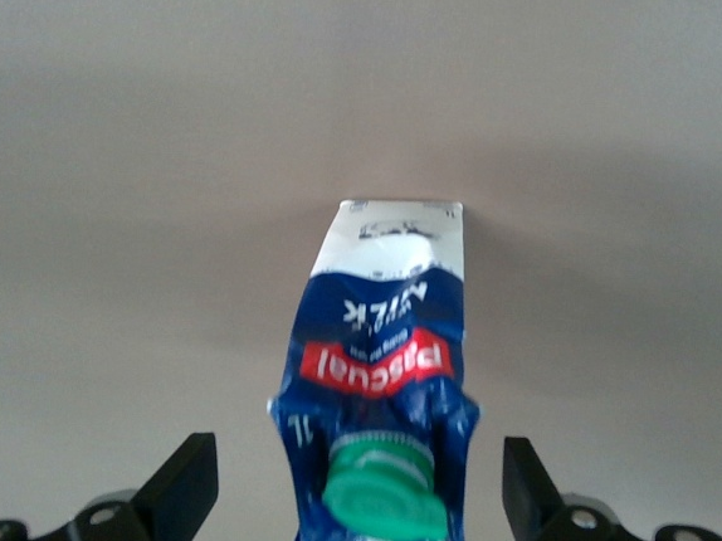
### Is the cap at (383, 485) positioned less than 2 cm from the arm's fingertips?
No.

